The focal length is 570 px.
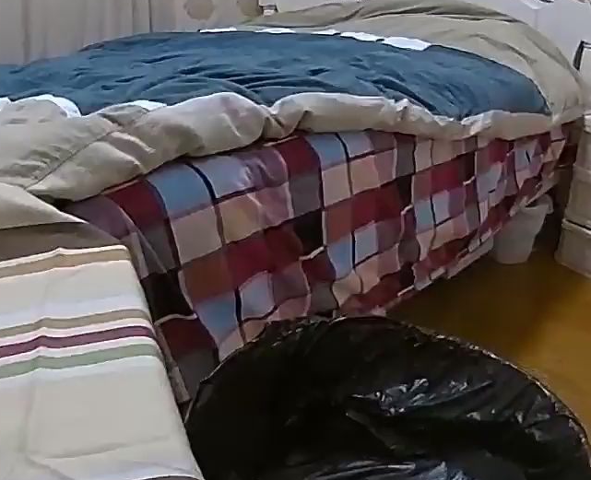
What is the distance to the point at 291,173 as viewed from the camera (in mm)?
775

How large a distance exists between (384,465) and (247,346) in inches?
5.74

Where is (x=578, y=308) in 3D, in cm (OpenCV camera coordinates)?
(85.0, 17.7, 155.4)

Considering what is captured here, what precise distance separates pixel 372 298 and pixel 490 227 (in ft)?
1.737

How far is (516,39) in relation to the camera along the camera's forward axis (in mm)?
1633

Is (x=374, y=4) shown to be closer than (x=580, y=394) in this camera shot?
No

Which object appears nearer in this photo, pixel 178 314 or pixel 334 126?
pixel 178 314

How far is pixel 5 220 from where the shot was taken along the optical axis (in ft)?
1.384

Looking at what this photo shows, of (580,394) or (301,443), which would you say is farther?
(580,394)

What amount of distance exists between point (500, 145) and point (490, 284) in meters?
0.517

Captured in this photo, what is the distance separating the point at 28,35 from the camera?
2.010 meters

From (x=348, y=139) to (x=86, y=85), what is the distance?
1.730 feet

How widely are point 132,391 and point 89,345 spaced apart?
0.052m

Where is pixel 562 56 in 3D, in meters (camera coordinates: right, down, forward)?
(0.860, -0.636, 1.661)

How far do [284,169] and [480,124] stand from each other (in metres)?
0.541

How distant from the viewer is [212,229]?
67.8 cm

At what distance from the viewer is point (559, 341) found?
140.1cm

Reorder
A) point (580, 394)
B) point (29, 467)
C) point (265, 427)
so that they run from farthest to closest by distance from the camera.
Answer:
point (580, 394) → point (265, 427) → point (29, 467)

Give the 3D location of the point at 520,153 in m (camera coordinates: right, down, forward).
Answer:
(0.584, -0.245, 1.409)

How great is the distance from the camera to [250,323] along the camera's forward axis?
763mm

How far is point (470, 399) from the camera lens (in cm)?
40.9

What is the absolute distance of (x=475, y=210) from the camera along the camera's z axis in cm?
125.4

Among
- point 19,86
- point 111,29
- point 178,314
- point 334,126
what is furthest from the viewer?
point 111,29
